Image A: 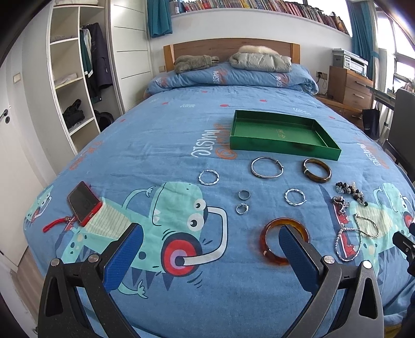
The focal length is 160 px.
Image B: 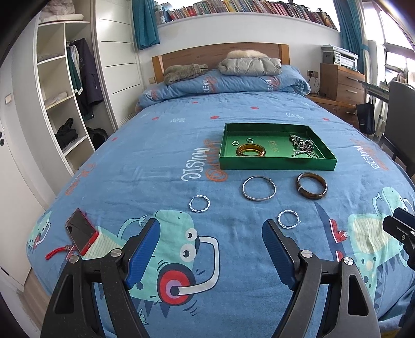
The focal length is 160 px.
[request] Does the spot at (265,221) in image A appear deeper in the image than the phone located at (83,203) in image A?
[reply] no
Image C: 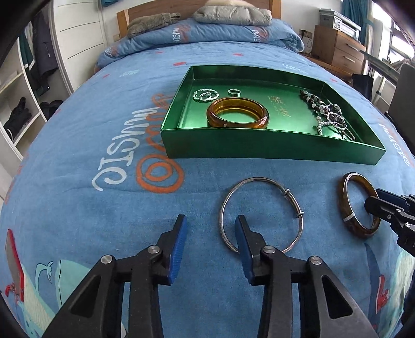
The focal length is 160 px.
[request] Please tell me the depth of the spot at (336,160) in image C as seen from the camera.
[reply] About 14.7 cm from the camera.
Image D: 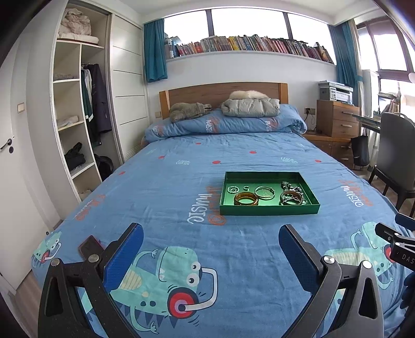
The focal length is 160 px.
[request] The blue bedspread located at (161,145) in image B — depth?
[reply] It's about 53.5 cm away.
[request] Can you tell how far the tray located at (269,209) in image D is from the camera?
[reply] Roughly 41.2 cm from the viewpoint.
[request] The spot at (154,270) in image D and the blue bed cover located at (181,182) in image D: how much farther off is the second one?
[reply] by 35.1 cm
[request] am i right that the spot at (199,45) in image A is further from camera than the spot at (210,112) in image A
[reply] yes
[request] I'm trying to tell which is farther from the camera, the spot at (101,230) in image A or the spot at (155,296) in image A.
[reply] The spot at (101,230) in image A is more distant.
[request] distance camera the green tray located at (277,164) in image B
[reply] 34.3 cm, roughly.
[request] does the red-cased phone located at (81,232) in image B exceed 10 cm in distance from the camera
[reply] yes
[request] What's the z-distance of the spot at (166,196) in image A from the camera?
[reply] Depth: 29.3 cm.
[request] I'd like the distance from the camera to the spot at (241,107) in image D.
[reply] Depth: 132.3 cm.
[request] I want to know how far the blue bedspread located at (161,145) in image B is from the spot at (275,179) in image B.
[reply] It comes to 39.5 cm.
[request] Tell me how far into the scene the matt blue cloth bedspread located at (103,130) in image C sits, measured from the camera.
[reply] It's about 20.5 cm away.
